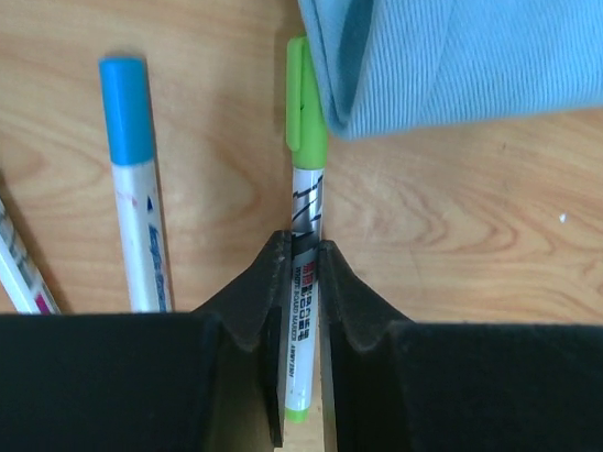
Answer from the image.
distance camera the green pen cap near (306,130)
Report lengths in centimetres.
12.8 cm
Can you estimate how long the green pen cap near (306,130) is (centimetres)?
3.7 cm
